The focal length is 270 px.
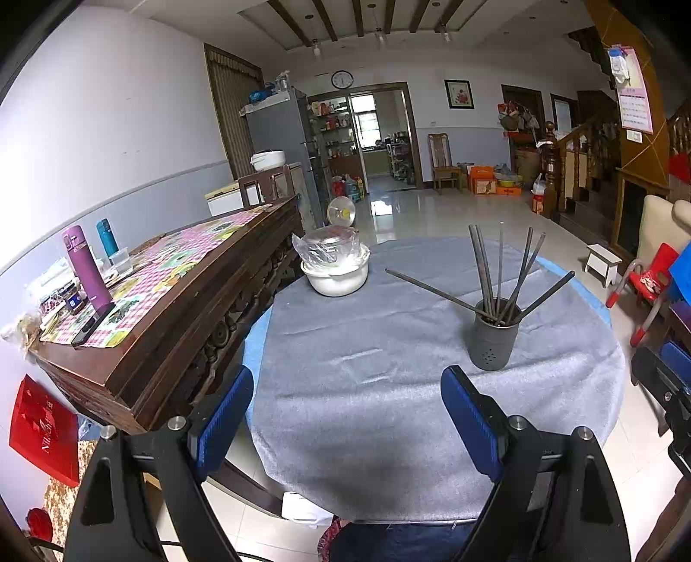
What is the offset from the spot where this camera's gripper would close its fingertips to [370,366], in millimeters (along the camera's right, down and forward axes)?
(46, 89, 330)

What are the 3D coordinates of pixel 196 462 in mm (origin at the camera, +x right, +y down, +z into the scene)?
(-47, 52, 63)

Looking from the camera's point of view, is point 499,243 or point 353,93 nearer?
point 499,243

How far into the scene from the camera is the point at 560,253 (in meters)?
1.743

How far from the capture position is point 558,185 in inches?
84.78

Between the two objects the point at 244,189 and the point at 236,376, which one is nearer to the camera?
the point at 236,376

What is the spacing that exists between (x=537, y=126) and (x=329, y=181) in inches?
162.80

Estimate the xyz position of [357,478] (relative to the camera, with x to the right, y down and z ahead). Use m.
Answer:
(0.017, 0.232, 0.283)

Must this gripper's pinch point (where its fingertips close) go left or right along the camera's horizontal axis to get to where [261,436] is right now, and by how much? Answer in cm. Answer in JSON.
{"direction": "left", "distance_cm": 12.9}

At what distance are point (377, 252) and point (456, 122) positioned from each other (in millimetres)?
4297

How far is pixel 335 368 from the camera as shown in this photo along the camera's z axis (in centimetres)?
47.3

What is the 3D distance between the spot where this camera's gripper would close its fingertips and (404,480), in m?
0.249

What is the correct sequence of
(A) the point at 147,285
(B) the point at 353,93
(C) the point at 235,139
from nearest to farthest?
(A) the point at 147,285
(C) the point at 235,139
(B) the point at 353,93

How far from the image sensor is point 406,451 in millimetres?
307

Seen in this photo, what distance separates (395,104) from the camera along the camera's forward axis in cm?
370.4

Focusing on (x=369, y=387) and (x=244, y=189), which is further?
(x=244, y=189)

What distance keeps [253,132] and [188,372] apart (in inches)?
116.80

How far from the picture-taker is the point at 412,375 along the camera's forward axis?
0.424 metres

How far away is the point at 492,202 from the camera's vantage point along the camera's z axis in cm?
315.3

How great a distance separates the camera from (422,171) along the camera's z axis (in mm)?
4123

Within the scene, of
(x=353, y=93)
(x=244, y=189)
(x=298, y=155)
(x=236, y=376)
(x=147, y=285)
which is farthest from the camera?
(x=353, y=93)

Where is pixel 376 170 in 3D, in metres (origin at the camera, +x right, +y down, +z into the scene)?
(0.615, -2.438, 4.669)

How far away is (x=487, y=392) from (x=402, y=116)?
490.9 cm

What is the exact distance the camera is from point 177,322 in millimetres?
395

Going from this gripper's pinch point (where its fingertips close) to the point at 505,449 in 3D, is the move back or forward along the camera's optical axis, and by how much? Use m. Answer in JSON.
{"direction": "back", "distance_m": 0.068}

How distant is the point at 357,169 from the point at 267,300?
409.8cm

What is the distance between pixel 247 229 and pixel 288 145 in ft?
7.914
